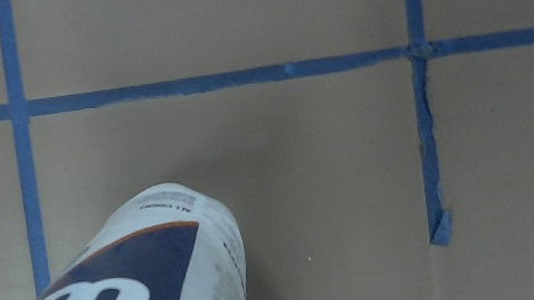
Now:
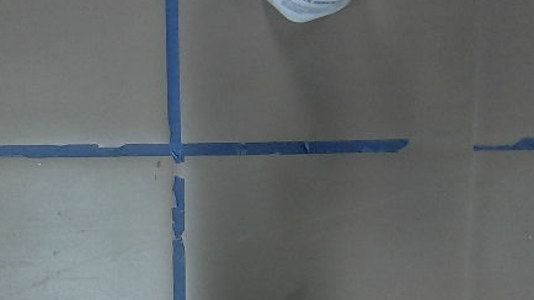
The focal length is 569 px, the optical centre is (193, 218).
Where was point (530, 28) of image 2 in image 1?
[500, 285]
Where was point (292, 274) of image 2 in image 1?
out of view
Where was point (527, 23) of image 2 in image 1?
[495, 280]
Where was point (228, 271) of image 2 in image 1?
out of view
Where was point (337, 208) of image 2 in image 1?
out of view
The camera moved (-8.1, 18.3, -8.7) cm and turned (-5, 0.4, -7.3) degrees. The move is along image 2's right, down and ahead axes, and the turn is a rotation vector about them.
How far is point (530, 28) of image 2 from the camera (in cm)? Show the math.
Same point in image 1: (500, 285)
Lens distortion: small
Without the rotation = (500, 285) rotated by (5, -0.4, 7.3) degrees = (484, 273)
Shift in y = 273 − 28 = 245 px
Pixels from centre = 273 − 218 = 55 px
Depth = (focal length × move down − pixels from centre × move ahead) / shift = (569 × 18.3 − 55 × (-8.7)) / 245 = (10412.7 − (-478.5)) / 245 = 10891.2 / 245 = 44.5 cm
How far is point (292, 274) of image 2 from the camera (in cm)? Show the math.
Same point in image 1: out of view, so can't triangulate
Depth by eye ≈ 47.1 cm
